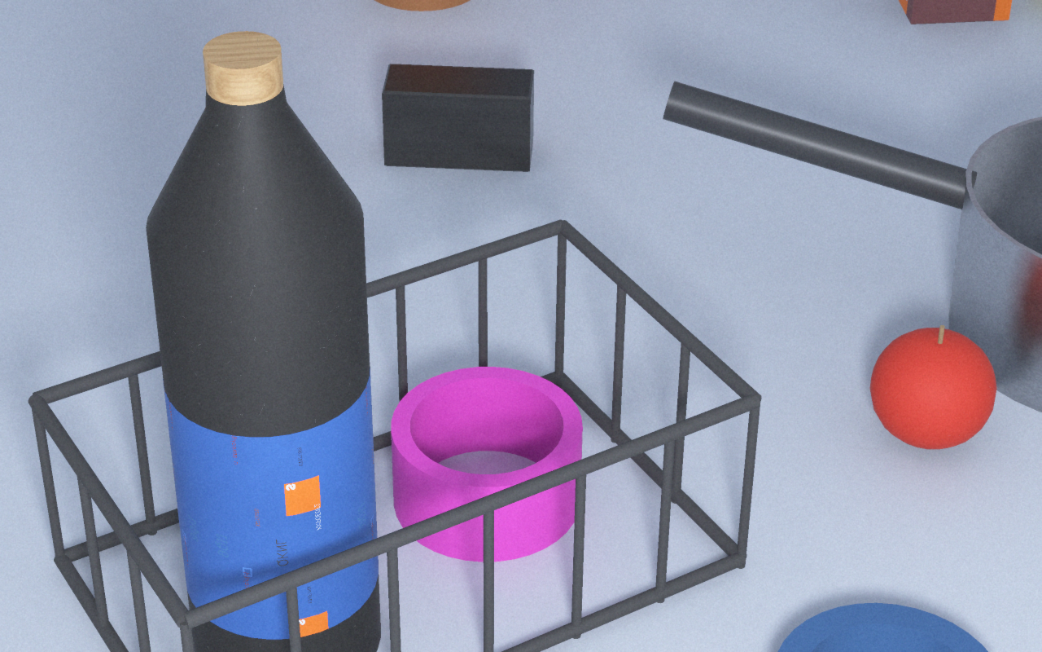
1. What's the distance to the bottle at (265, 363) from the camera position (m)?
0.86 m.
2. What is the distance between the camera and the surface at (172, 512) (m)?
1.07 m.
3. please estimate depth for the surface at (146, 635)
Measure in m.
0.94 m.
4. Which of the block at (458, 117) and the surface at (598, 483) is the camera farther from?
The block at (458, 117).
5. How far is the bottle at (265, 363) to the block at (458, 117) (m)?
0.48 m.
6. How far is the surface at (209, 486) from me, looking through this camera (m)?
0.91 m.
7. Depth to the surface at (853, 292), please. Measure in m.
1.24 m.
